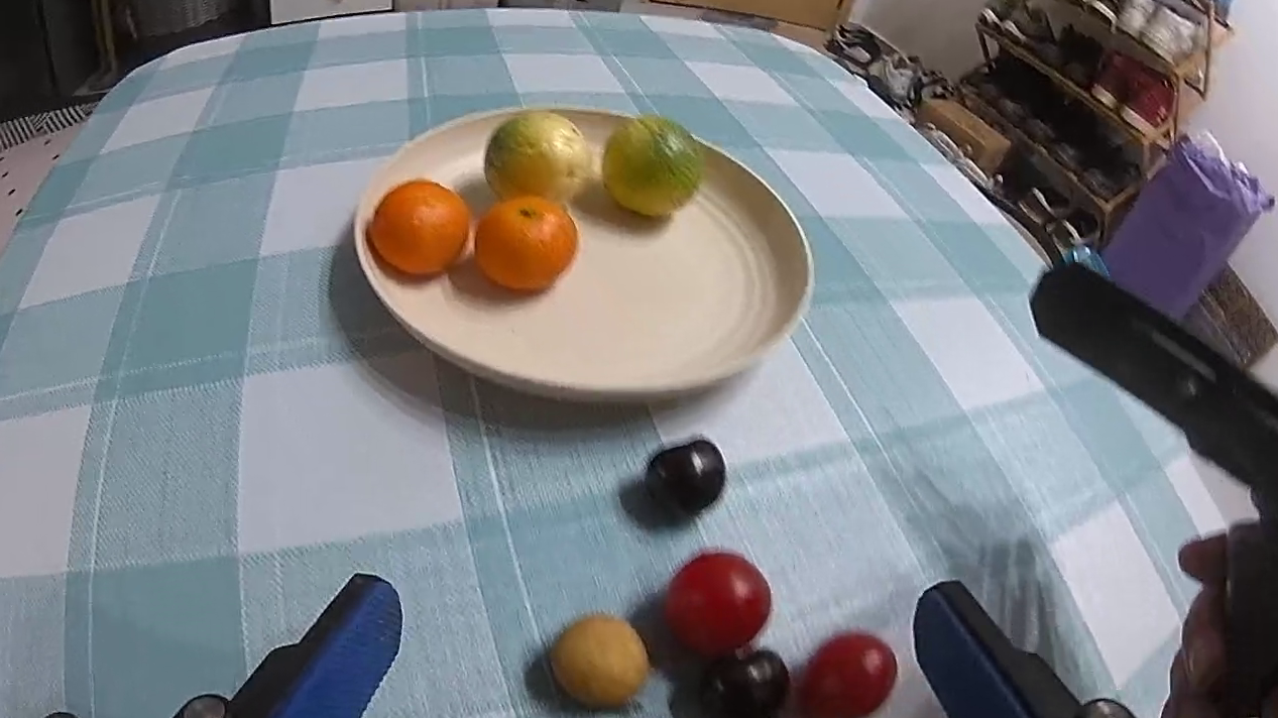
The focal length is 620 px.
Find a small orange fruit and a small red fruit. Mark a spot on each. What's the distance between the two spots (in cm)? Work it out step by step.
Small orange fruit: pixel (419, 232), depth ≈ 22.1 cm
Small red fruit: pixel (715, 605), depth ≈ 15.9 cm
Difference in the image plane ≈ 16.1 cm
Depth difference = 22.1 - 15.9 = 6.2 cm
Total distance = √(difference in the image plane² + depth difference²) = √(16.1² + 6.2²) = 17.3 cm
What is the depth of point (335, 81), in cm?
34.5
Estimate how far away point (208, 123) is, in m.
0.294
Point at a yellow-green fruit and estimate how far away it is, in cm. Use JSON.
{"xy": [598, 660], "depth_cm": 14.7}
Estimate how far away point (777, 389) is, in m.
0.251
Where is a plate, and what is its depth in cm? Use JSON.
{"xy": [660, 309], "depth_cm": 26.1}
